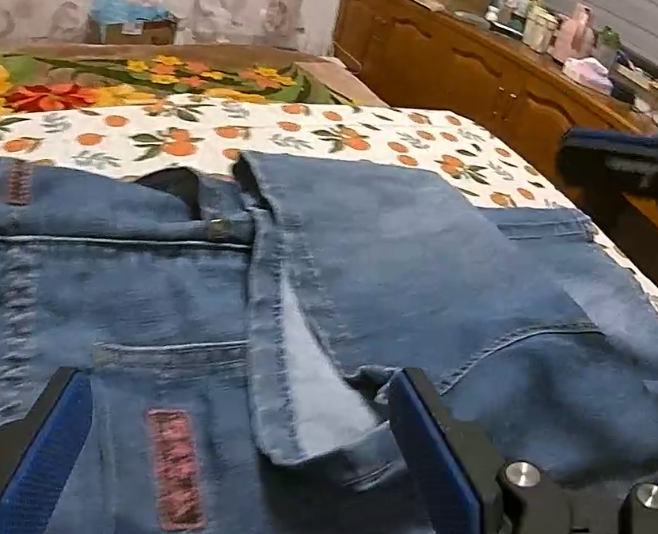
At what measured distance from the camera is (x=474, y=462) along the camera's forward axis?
0.265 ft

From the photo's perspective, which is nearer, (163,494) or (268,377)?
(163,494)

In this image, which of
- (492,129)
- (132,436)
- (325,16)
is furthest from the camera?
(325,16)

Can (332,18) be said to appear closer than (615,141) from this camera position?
No

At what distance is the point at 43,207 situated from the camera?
179 mm

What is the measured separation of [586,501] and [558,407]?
0.424ft

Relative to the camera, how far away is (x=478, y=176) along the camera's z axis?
1.544ft

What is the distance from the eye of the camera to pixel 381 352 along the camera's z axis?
0.21 meters

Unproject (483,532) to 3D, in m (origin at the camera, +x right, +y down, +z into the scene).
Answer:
(0.026, 0.041, 0.066)

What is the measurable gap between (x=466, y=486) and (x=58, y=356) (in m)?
0.15

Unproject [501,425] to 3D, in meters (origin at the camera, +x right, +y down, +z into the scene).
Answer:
(0.073, 0.064, 0.188)

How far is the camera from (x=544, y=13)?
155.8cm

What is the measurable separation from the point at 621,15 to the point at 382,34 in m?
1.04

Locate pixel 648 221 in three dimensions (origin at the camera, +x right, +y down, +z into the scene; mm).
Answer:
(982, -127, 1258)

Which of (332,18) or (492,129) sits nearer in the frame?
(492,129)

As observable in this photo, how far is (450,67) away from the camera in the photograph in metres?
1.69

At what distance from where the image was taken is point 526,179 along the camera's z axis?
50.5 centimetres

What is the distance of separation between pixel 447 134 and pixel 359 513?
0.46 meters

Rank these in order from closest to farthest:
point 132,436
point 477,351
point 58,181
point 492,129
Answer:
point 132,436, point 58,181, point 477,351, point 492,129

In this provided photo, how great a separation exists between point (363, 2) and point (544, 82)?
105.6cm

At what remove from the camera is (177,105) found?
408 millimetres

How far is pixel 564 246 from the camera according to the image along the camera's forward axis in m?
0.39

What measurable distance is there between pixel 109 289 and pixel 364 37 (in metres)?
2.18
